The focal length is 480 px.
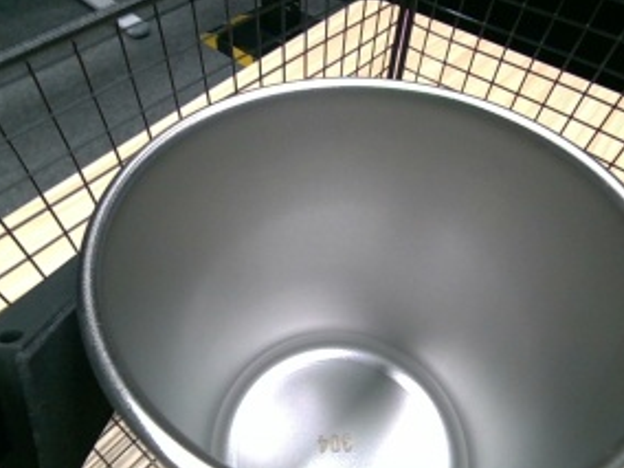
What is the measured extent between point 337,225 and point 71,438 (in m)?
0.07

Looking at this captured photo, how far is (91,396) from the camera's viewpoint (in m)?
0.08

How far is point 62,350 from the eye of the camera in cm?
6.8

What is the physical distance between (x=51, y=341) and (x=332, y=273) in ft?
0.22

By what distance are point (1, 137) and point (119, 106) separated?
1.015 ft

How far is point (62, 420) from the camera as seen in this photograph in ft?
0.23

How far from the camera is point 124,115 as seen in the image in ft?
4.37

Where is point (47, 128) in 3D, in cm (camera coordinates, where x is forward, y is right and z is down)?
(129.7, -72.4, -28.9)

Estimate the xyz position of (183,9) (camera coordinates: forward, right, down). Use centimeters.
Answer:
(171.3, -46.4, -80.9)

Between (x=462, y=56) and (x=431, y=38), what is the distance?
0.127 feet

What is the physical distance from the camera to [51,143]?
4.142 feet

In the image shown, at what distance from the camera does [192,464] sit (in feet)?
0.16

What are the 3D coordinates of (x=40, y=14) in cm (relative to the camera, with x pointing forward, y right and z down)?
(164.2, -94.1, -76.2)

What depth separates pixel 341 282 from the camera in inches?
4.67

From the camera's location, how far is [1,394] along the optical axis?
0.06m

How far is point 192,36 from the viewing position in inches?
62.94
